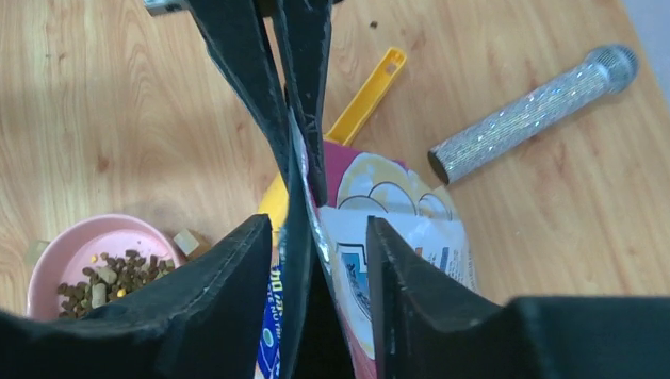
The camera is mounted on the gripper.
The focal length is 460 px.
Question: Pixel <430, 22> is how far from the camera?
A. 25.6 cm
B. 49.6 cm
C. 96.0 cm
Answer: B.

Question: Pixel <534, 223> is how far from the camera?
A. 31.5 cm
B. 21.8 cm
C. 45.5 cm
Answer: C.

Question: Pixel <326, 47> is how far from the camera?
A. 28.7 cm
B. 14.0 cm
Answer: B.

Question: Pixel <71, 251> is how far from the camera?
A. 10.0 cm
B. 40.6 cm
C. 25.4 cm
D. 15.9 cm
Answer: B.

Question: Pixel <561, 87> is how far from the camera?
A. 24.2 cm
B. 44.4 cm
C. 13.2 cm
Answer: B.

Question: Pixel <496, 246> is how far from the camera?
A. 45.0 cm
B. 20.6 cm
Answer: A.

